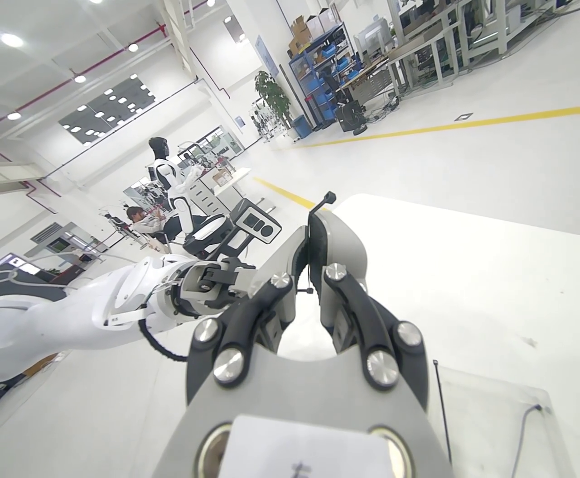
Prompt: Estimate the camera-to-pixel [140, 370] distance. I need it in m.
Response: 1.82 meters.

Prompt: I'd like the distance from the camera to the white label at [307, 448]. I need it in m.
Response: 0.04 meters.

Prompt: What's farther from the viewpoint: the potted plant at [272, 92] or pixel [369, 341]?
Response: The potted plant at [272, 92].

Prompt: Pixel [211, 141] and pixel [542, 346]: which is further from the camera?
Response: Pixel [211, 141].

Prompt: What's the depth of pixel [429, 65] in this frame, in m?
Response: 3.24 meters.

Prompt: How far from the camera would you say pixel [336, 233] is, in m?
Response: 0.11 meters.

